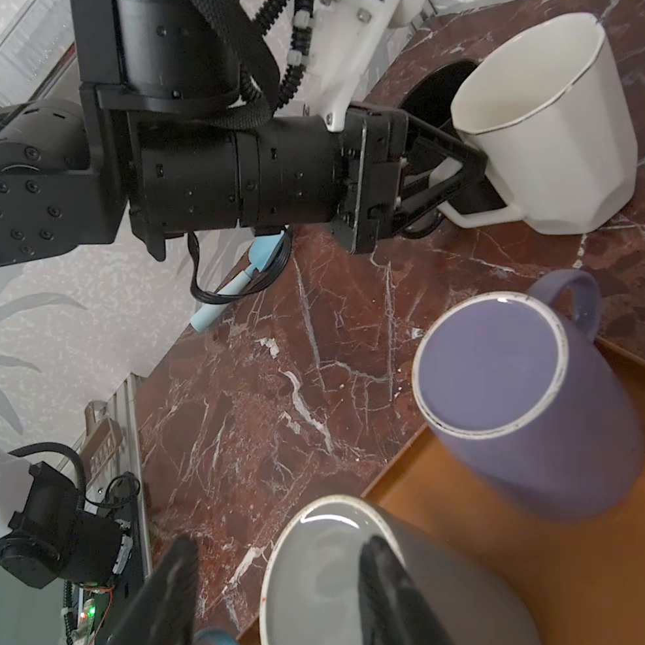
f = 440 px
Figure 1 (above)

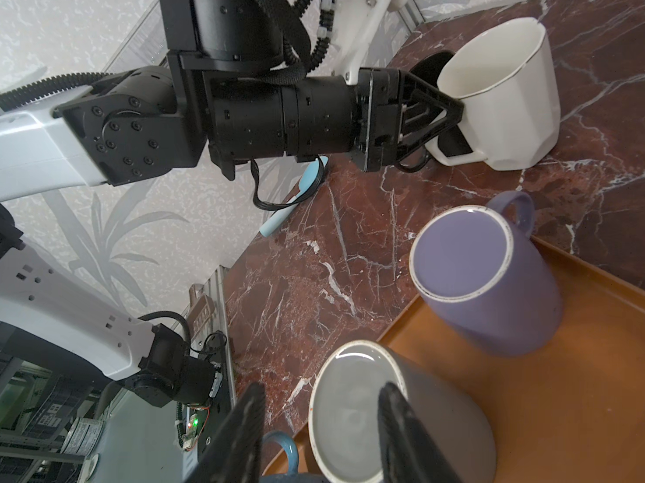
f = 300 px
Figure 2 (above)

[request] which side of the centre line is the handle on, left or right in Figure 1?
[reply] right
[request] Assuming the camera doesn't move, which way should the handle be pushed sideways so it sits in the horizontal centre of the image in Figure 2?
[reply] left
